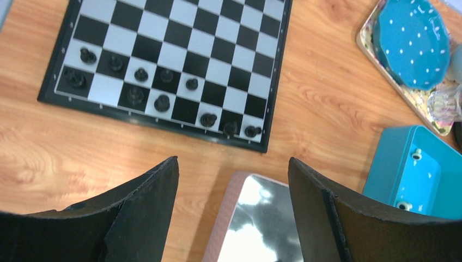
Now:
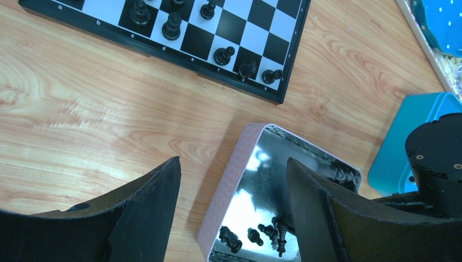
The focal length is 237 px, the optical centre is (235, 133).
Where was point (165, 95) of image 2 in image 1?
[160, 158]
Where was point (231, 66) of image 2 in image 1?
[217, 127]
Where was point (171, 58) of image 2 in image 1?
[163, 127]
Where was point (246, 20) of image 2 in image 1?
[226, 86]
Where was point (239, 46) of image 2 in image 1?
[222, 109]
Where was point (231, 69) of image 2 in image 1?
[216, 129]
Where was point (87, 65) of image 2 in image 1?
[93, 140]
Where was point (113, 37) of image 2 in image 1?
[113, 116]
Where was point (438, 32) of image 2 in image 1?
[401, 71]
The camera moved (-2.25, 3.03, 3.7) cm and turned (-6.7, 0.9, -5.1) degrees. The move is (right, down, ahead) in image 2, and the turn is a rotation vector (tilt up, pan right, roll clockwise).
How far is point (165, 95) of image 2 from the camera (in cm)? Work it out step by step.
Match in image 1: (160, 158)
Lens distortion: small
Corrected for the turn = (160, 158) rotated by (6.7, -0.9, 5.1) degrees = (155, 123)
Parallax in y = 123 − 95 = 28 px
Pixels from centre = 123 − 133 = -10 px
Depth = (focal length × move down − pixels from centre × move ahead) ÷ parallax = (237 × 3.03 − (-10) × 3.7) ÷ 28 = (718.11 − (-37)) ÷ 28 = 755.11 ÷ 28 = 27.0 cm
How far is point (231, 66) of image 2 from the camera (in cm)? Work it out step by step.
Match in image 1: (217, 127)
Lens distortion: small
Corrected for the turn = (217, 127) rotated by (6.7, -0.9, 5.1) degrees = (215, 97)
Parallax in y = 97 − 66 = 31 px
Pixels from centre = 97 − 133 = -36 px
Depth = (focal length × move down − pixels from centre × move ahead) ÷ parallax = (237 × 3.03 − (-36) × 3.7) ÷ 31 = (718.11 − (-133.2)) ÷ 31 = 851.31 ÷ 31 = 27.5 cm
